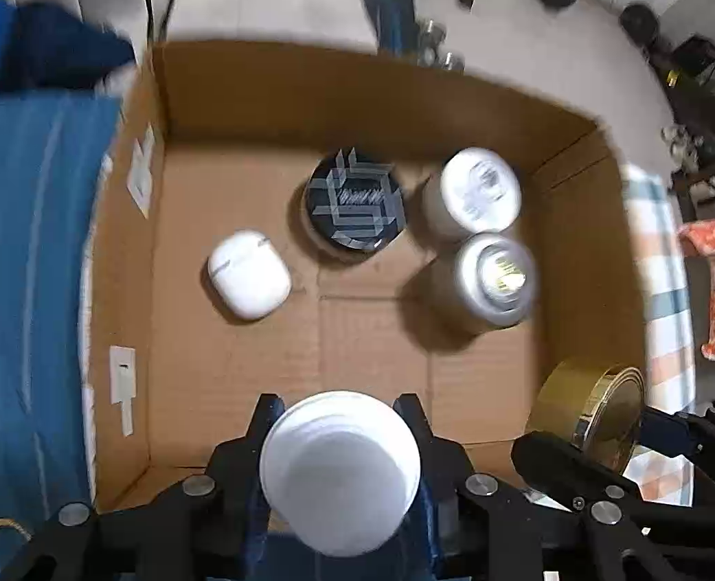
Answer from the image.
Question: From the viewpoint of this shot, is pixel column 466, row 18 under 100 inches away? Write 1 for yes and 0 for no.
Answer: 1

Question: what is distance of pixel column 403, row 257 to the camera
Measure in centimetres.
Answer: 32.1 centimetres

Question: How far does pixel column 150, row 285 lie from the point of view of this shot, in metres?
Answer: 0.259 metres

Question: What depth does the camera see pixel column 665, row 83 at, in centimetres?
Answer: 185.4 centimetres

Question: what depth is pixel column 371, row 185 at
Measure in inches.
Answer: 11.5 inches

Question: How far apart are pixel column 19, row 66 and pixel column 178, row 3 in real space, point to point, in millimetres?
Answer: 341 millimetres

